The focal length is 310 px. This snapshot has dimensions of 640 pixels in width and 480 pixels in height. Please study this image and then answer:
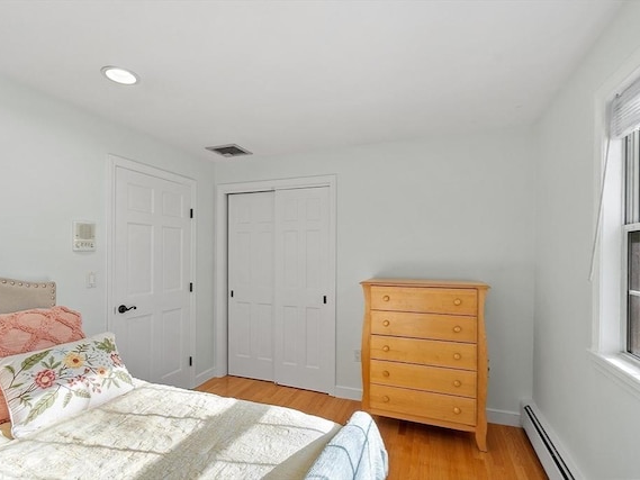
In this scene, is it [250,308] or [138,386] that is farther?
[250,308]

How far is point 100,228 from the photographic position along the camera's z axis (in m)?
2.37

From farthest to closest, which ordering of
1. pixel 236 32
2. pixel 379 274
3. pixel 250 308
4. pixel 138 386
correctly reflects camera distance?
1. pixel 250 308
2. pixel 379 274
3. pixel 138 386
4. pixel 236 32

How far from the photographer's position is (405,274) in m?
2.80

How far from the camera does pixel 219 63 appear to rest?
1.70 metres

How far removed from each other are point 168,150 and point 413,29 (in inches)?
95.1

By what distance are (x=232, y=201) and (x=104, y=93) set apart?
166cm

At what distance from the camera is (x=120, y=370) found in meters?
1.69

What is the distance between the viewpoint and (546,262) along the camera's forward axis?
2.18 metres

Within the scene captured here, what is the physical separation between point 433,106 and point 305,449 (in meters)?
2.18

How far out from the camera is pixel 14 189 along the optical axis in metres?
1.89

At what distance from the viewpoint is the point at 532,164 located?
248cm

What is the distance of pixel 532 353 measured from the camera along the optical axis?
8.07 ft

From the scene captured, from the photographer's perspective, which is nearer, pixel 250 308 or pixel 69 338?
pixel 69 338

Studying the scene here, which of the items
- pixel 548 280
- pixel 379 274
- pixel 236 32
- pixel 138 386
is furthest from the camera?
pixel 379 274

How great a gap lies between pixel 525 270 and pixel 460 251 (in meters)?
0.51

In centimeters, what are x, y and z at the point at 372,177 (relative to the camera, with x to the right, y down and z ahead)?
(51, -60, 295)

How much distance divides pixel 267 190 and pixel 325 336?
5.42 ft

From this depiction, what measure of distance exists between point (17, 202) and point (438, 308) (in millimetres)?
2790

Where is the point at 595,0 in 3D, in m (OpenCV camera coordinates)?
(1.10, -0.95, 1.22)

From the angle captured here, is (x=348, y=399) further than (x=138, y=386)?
Yes

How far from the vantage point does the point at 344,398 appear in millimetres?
2982

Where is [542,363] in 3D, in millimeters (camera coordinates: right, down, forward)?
(1613, 895, 2222)
